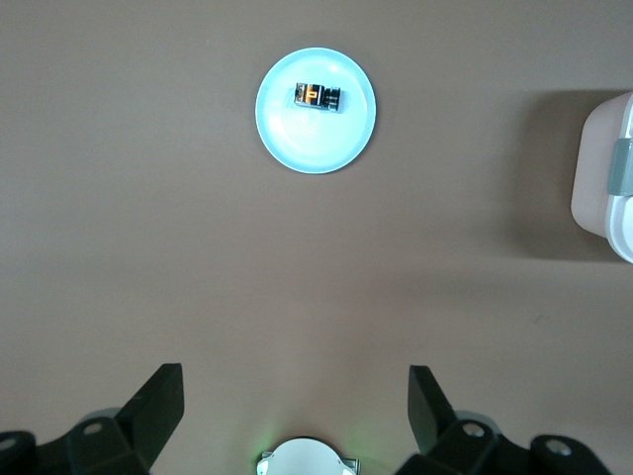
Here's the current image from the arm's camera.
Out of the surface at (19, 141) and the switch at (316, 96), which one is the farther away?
surface at (19, 141)

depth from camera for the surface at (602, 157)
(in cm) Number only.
49

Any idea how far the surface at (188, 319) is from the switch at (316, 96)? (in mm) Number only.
443

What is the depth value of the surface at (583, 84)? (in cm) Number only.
56

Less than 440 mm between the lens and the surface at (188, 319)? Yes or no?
No

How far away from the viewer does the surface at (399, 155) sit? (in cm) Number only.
60

